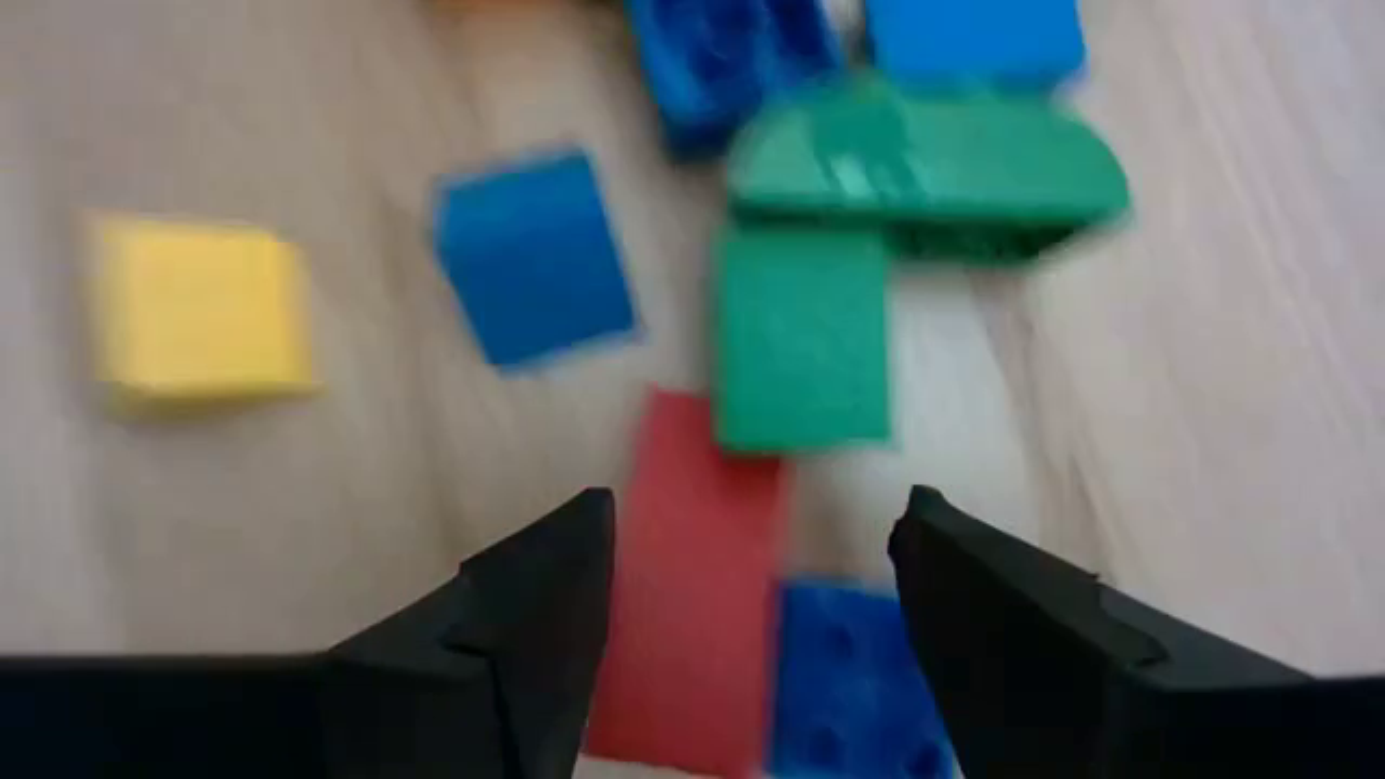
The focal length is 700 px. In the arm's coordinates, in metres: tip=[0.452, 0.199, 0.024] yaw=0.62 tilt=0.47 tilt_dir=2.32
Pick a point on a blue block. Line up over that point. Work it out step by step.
Blue block: pixel (533, 256)
Where the gripper would land: (759, 508)
Error right in the image ≈ -0.041 m
Error up in the image ≈ 0.044 m
Image right, in the arm's axes = (cos(yaw), sin(yaw)) = (cos(0.62), sin(0.62)) = (0.814, 0.581)
Image up, in the arm's axes = (-sin(yaw), cos(yaw)) = (-0.581, 0.814)
Move = error right * image right + error up * image up = -0.041 * (0.814, 0.581) + 0.044 * (-0.581, 0.814) = (-0.059, 0.012) m
New position = tip + move = (0.452, 0.199) + (-0.059, 0.012) = (0.393, 0.211) m
Distance to move = sqrt((-0.059)^2 + 0.012^2) = 0.060 m
Lined up to begin with (within 0.02 m)? 0.060 >= 0.02, so no
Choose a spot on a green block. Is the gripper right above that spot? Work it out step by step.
Green block: pixel (801, 336)
Where the gripper would land: (759, 508)
Error right in the image ≈ 0.007 m
Error up in the image ≈ 0.028 m
Image right, in the arm's axes = (cos(yaw), sin(yaw)) = (cos(0.62), sin(0.62)) = (0.814, 0.581)
Image up, in the arm's axes = (-sin(yaw), cos(yaw)) = (-0.581, 0.814)
Move = error right * image right + error up * image up = 0.007 * (0.814, 0.581) + 0.028 * (-0.581, 0.814) = (-0.011, 0.027) m
New position = tip + move = (0.452, 0.199) + (-0.011, 0.027) = (0.441, 0.226) m
Distance to move = sqrt((-0.011)^2 + 0.027^2) = 0.029 m
Lined up (within 0.02 m)? 0.029 >= 0.02, so no
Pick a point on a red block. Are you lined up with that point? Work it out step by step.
Red block: pixel (697, 568)
Where the gripper would land: (759, 508)
Error right in the image ≈ -0.011 m
Error up in the image ≈ -0.010 m
Image right, in the arm's axes = (cos(yaw), sin(yaw)) = (cos(0.62), sin(0.62)) = (0.814, 0.581)
Image up, in the arm's axes = (-sin(yaw), cos(yaw)) = (-0.581, 0.814)
Move = error right * image right + error up * image up = -0.011 * (0.814, 0.581) + (-0.010) * (-0.581, 0.814) = (-0.003, -0.015) m
New position = tip + move = (0.452, 0.199) + (-0.003, -0.015) = (0.449, 0.184) m
Distance to move = sqrt((-0.003)^2 + (-0.015)^2) = 0.015 m
Lined up (within 0.02 m)? 0.015 < 0.02, so yes
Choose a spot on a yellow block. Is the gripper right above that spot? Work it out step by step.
Yellow block: pixel (200, 310)
Where the gripper would land: (759, 508)
Error right in the image ≈ -0.101 m
Error up in the image ≈ 0.034 m
Image right, in the arm's axes = (cos(yaw), sin(yaw)) = (cos(0.62), sin(0.62)) = (0.814, 0.581)
Image up, in the arm's axes = (-sin(yaw), cos(yaw)) = (-0.581, 0.814)
Move = error right * image right + error up * image up = -0.101 * (0.814, 0.581) + 0.034 * (-0.581, 0.814) = (-0.102, -0.031) m
New position = tip + move = (0.452, 0.199) + (-0.102, -0.031) = (0.350, 0.168) m
Distance to move = sqrt((-0.102)^2 + (-0.031)^2) = 0.107 m
Lined up (within 0.02 m)? 0.107 >= 0.02, so no
